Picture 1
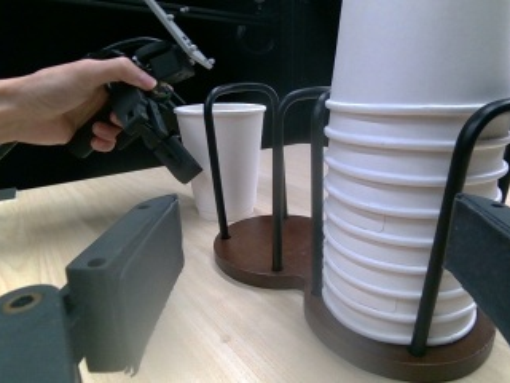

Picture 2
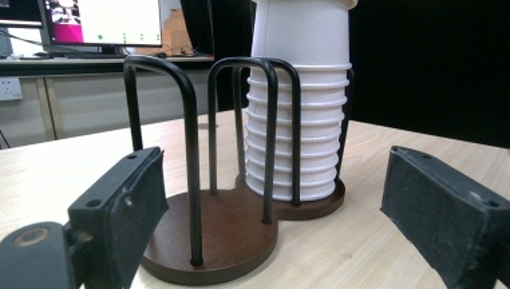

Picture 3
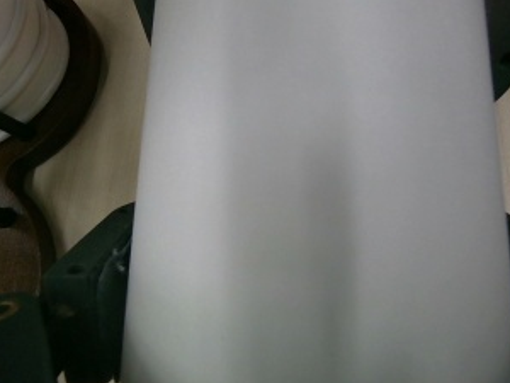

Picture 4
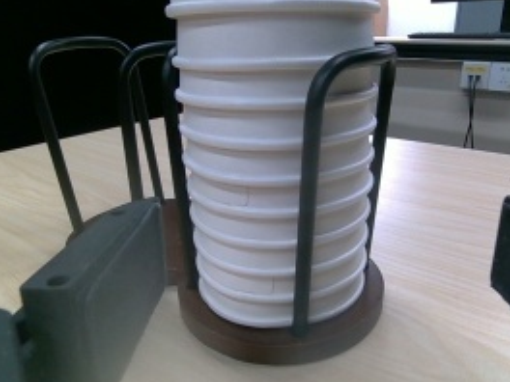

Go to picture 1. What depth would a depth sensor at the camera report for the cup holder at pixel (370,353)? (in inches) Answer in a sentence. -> That's 6.3 inches.
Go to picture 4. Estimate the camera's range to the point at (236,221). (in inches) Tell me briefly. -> Roughly 6.8 inches.
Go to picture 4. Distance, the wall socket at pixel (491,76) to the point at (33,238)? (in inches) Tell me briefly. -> approx 55.0 inches
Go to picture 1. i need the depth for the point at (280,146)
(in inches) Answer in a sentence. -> It's 8.2 inches away.
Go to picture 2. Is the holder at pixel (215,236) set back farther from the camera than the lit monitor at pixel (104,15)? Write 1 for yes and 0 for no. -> 0
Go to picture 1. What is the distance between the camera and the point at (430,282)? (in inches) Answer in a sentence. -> The depth is 5.6 inches.
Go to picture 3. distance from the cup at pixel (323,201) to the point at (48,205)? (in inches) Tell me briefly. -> Close to 6.0 inches.
